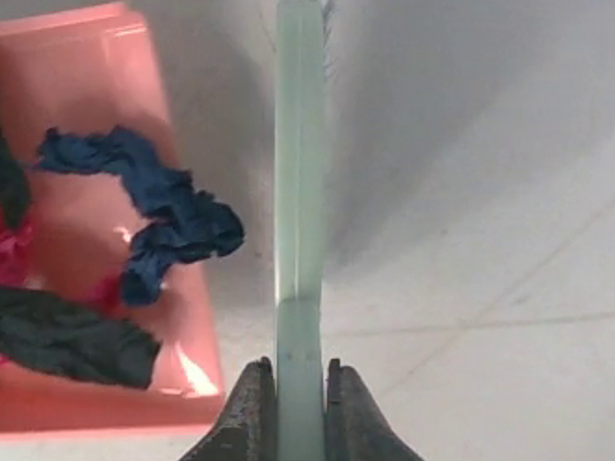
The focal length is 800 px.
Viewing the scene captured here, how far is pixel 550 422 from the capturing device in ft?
1.018

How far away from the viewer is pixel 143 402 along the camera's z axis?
294 mm

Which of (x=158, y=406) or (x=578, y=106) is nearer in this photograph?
(x=578, y=106)

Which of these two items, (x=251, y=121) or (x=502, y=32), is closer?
(x=502, y=32)

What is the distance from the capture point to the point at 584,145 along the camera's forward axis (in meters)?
0.275

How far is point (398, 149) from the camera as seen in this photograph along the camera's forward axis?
0.930ft

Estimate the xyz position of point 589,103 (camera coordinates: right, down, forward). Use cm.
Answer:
(9.4, -4.2, 27.0)

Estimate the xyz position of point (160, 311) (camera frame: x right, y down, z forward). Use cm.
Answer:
(-5.2, 2.9, 28.6)

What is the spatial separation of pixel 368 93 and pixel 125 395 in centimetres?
14.1

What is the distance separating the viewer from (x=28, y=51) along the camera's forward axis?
26.1 cm

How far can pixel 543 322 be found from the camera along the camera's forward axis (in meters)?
0.297

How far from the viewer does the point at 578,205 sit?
0.282 metres

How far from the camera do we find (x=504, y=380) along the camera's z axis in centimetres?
30.7

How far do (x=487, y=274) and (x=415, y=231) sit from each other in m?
0.031

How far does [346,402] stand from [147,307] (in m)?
0.174

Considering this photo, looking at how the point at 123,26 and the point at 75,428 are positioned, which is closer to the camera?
the point at 123,26

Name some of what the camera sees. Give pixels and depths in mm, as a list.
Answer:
- pink dustpan (132,119): 263 mm

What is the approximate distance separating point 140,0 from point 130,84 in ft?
0.118
